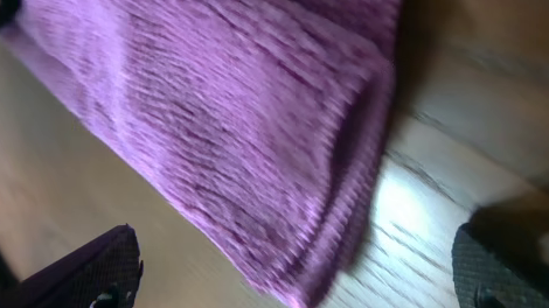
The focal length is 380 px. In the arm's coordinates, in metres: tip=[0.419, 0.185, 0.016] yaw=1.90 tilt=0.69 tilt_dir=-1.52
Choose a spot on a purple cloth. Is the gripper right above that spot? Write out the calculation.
Purple cloth: at (203, 28)
Spot straight below the gripper: (329, 225)
Offset right in the picture ≈ -0.042 m
Offset up in the picture ≈ 0.053 m
Picture right, in the arm's axes = (cos(yaw), sin(yaw)) = (cos(1.90), sin(1.90)) = (-0.323, 0.946)
Picture up, in the arm's axes = (-sin(yaw), cos(yaw)) = (-0.946, -0.323)
Move = offset right · picture right + offset up · picture up = -0.042 · (-0.323, 0.946) + 0.053 · (-0.946, -0.323) = (-0.037, -0.057) m
New position = tip + move = (0.419, 0.185) + (-0.037, -0.057) = (0.382, 0.128) m
Distance to move = √((-0.037)² + (-0.057)²) = 0.068 m
Lined up (within 0.02 m)? 0.068 ≥ 0.02, so no
